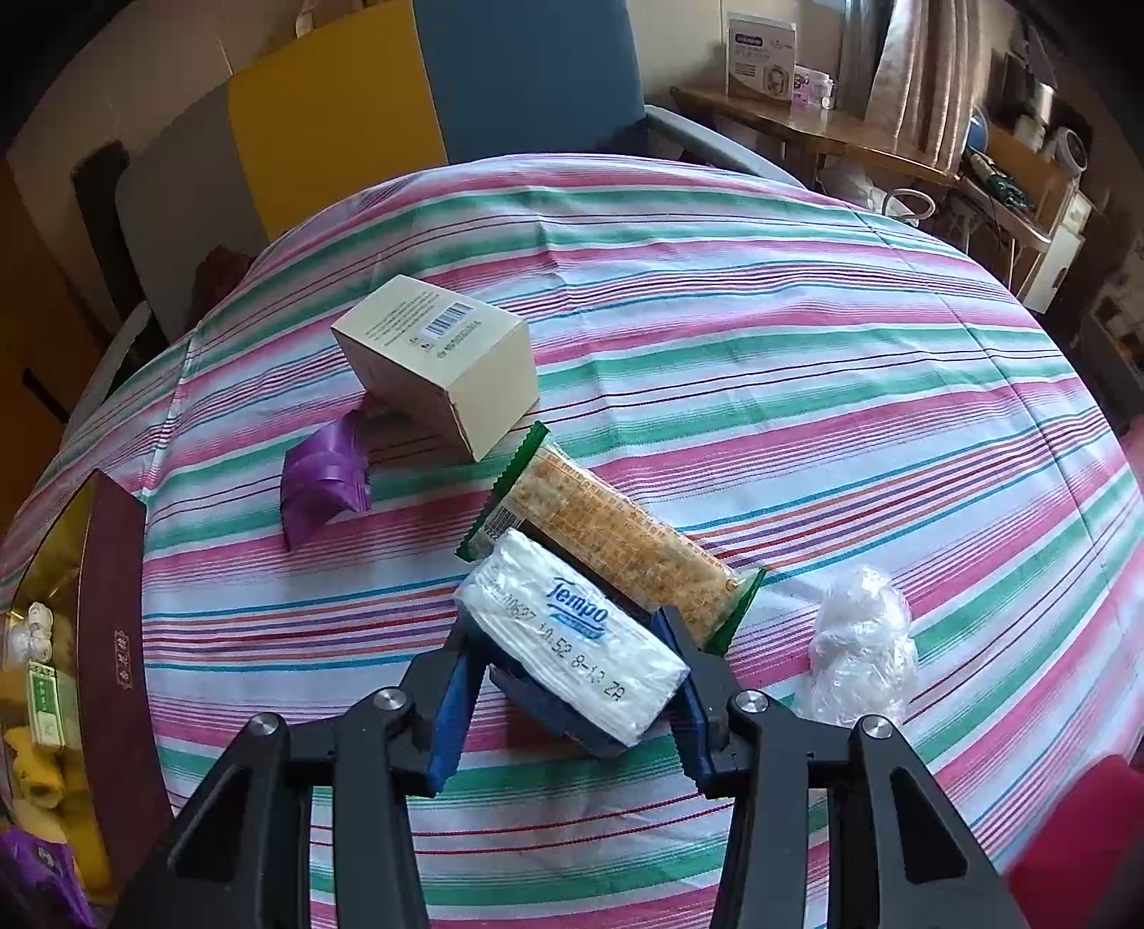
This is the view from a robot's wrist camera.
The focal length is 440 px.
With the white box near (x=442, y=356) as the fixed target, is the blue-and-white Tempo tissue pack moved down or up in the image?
up
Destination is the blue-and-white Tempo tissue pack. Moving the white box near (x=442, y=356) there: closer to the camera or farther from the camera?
closer
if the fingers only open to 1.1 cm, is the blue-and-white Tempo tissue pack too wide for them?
Yes
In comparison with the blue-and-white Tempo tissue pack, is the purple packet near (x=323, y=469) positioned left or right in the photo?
left
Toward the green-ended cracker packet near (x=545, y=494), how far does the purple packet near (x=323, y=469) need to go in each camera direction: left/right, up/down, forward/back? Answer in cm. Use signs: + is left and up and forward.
-9.8, -1.2, -1.0
